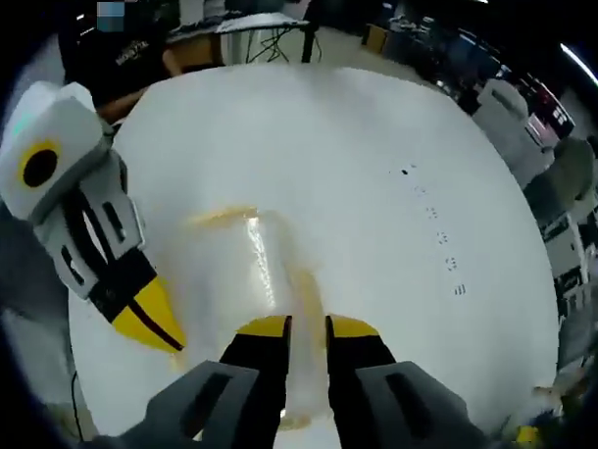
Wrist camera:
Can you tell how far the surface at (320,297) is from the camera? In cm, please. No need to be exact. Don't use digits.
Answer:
twenty-one centimetres
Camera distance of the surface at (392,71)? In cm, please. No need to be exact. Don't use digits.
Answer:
two hundred eighty-six centimetres
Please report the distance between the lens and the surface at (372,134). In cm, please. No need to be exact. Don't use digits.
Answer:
thirty-six centimetres
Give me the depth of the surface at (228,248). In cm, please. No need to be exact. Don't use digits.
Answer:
twenty-three centimetres
